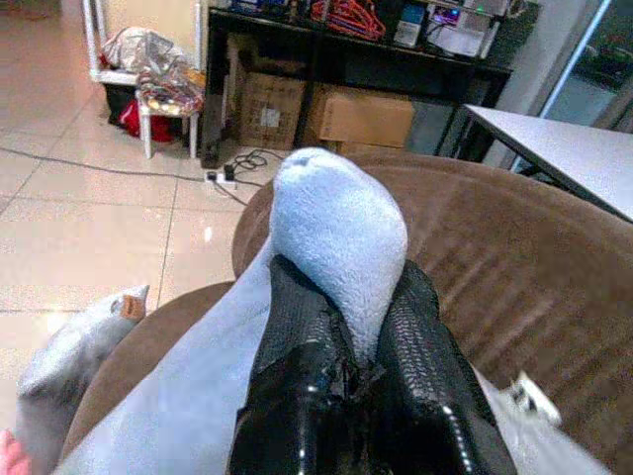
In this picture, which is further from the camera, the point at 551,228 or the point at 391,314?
the point at 551,228

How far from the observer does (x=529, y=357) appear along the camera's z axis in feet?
1.62

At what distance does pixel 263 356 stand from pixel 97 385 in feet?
2.08

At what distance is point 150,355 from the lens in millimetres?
607

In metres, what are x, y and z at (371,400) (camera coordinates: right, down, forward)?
(0.008, 0.026, 0.062)

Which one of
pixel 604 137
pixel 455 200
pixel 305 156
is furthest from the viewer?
pixel 604 137

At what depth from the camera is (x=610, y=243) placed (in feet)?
1.67

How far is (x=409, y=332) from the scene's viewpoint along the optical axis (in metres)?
0.06

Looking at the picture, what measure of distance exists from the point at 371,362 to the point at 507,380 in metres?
0.52

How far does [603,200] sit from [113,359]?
0.80m

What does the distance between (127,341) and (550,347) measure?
2.015 feet

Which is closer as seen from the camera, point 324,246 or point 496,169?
point 324,246

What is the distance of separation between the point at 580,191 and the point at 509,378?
1.136 ft

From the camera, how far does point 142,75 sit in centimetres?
172.3

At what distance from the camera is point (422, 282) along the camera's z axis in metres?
0.08

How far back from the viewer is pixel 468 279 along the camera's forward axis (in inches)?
22.80

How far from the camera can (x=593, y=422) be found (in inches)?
16.61

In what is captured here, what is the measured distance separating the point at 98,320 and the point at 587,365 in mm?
714

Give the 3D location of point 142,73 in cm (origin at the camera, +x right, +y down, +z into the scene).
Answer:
(-74.9, -68.4, 172.1)

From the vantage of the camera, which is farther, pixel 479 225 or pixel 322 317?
pixel 479 225

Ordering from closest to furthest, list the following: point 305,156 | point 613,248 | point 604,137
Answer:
point 305,156 < point 613,248 < point 604,137

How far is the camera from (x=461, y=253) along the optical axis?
59.6cm

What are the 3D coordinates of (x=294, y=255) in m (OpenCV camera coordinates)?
(-0.004, 0.004, 0.074)
